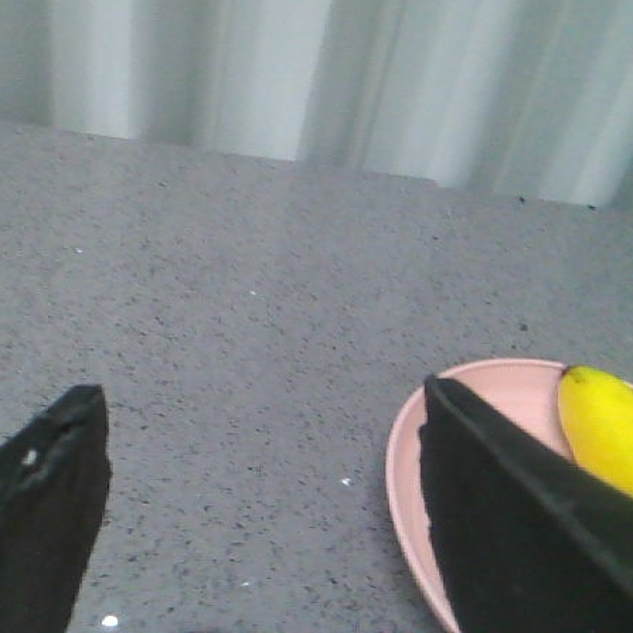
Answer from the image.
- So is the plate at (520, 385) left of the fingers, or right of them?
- right
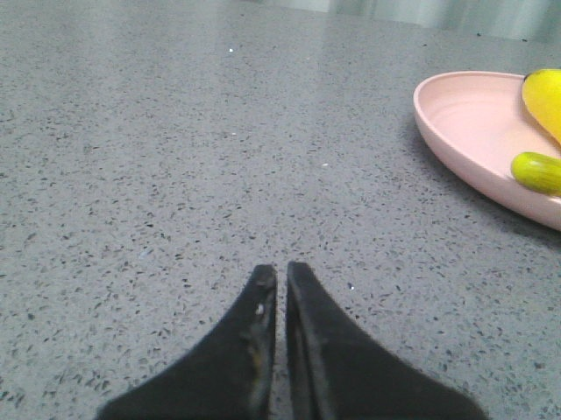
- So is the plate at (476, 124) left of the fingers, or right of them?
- right
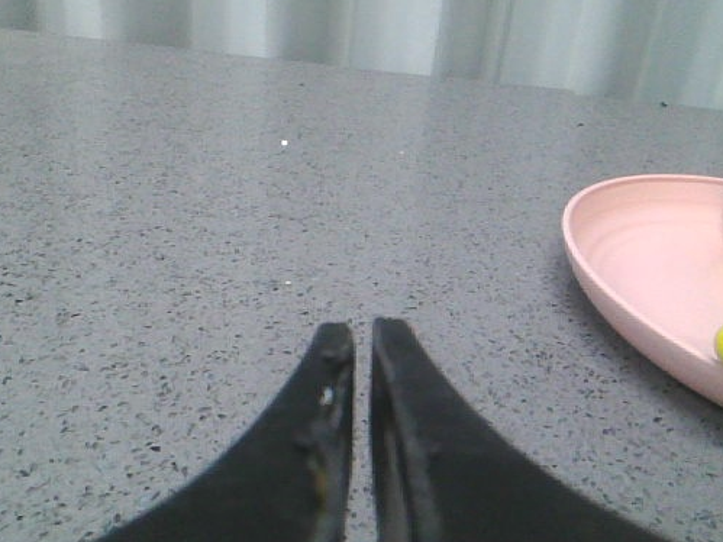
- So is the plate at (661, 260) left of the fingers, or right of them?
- right
